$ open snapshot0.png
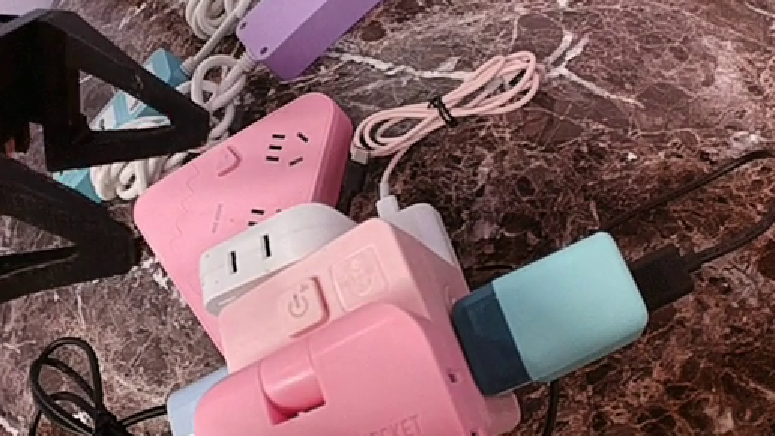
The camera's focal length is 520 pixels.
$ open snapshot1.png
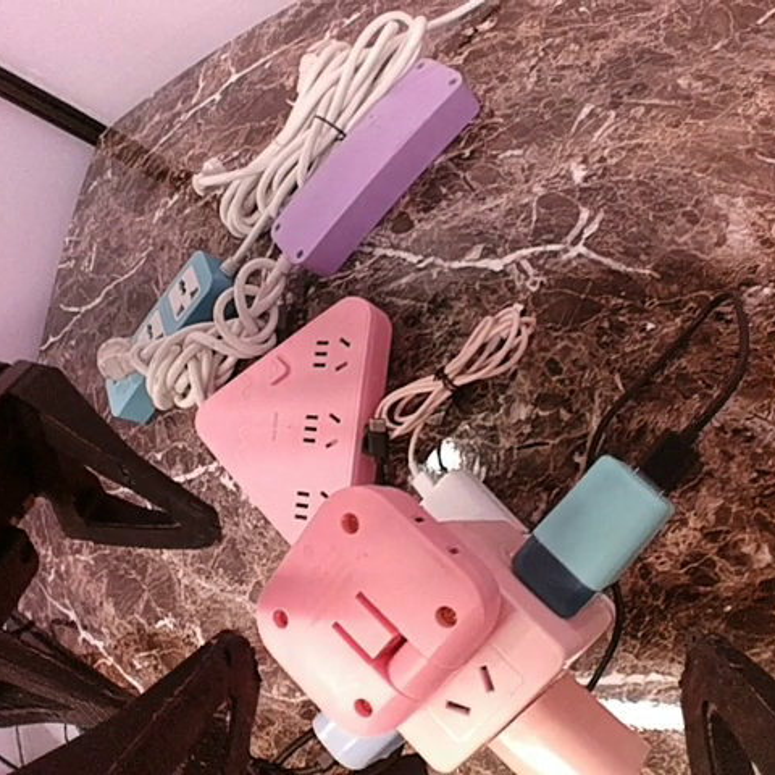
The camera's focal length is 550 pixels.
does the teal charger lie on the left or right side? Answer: right
